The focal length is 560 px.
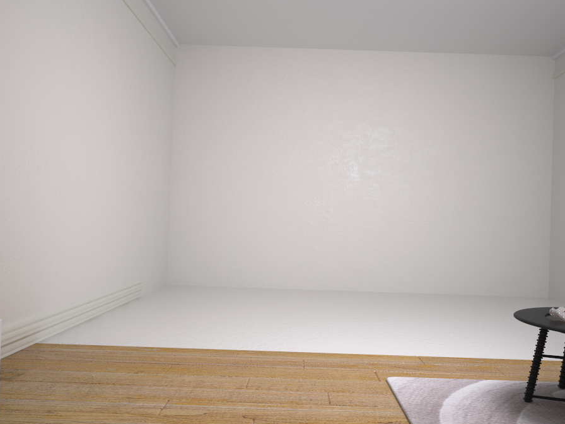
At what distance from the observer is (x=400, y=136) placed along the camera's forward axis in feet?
24.3

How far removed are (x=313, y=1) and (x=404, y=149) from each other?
2.43m

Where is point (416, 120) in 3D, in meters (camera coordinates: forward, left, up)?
(7.41, -1.79, 1.22)

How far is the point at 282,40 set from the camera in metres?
7.18

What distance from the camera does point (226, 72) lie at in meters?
7.51

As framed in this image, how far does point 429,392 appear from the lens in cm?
284

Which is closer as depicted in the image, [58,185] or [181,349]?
[181,349]

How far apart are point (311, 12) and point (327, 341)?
3.78 meters

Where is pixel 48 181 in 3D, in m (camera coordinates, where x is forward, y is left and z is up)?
(3.92, 1.61, 0.21)

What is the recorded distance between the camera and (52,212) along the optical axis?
398cm

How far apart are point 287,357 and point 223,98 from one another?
15.4 feet

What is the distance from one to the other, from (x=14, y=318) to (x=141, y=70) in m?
3.32

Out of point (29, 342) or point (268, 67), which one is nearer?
point (29, 342)

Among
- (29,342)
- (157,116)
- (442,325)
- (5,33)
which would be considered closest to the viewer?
(5,33)

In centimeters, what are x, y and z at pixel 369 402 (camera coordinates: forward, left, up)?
(270, -42, -93)

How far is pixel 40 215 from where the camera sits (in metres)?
3.81

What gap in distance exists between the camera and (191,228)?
24.5 feet

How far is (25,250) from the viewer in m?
3.62

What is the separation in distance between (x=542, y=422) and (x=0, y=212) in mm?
3073

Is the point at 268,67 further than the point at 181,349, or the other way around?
the point at 268,67

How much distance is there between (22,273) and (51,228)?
1.58ft

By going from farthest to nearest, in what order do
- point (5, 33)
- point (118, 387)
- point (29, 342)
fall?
point (29, 342)
point (5, 33)
point (118, 387)

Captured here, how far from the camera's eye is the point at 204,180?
7.48 meters
